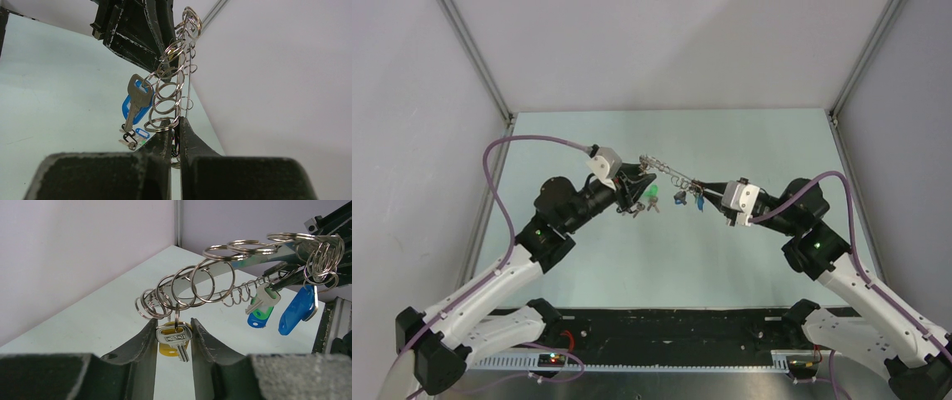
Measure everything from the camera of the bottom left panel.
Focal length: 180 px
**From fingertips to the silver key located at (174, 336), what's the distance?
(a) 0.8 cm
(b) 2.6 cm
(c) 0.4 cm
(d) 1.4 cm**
b

